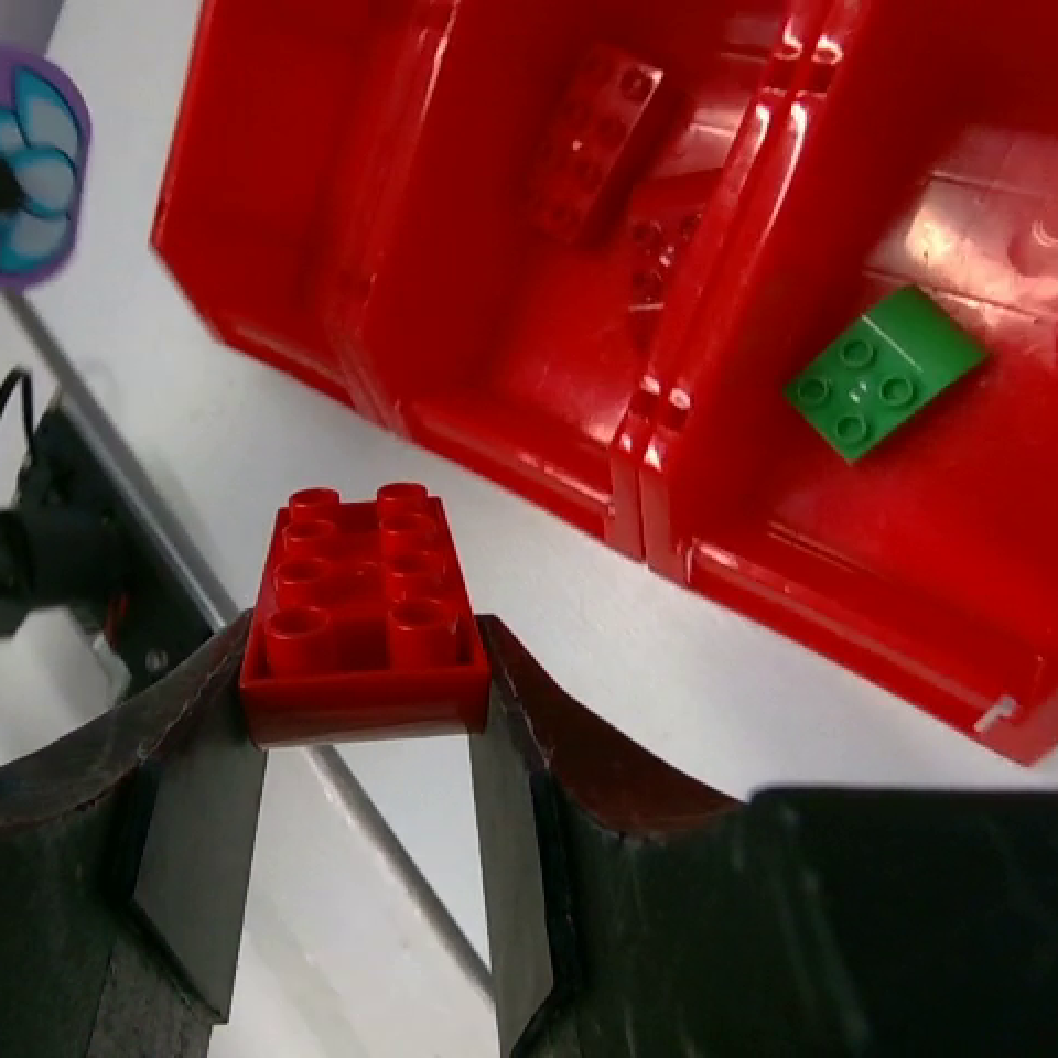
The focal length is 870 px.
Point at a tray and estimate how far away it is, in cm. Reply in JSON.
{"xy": [320, 241], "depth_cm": 41.1}
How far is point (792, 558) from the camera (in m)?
0.27
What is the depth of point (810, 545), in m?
0.28
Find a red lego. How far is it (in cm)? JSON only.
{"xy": [596, 137], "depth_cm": 30.5}
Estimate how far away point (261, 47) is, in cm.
35.4
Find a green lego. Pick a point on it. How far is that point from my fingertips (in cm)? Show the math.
Where the fingertips would meet: pixel (371, 632), depth ≈ 14.9 cm
Green lego: pixel (882, 375), depth ≈ 25.2 cm
Ahead = object depth - fingertip depth = 25.2 - 14.9 = 10.3 cm
Right of the fingertips ≈ 14.6 cm
Down from the fingertips ≈ -6.2 cm
Straight-line distance = sqrt(ahead^2 + right^2 + down^2) = sqrt(10.3^2 + 14.6^2 + (-6.2)^2) = 18.9 cm
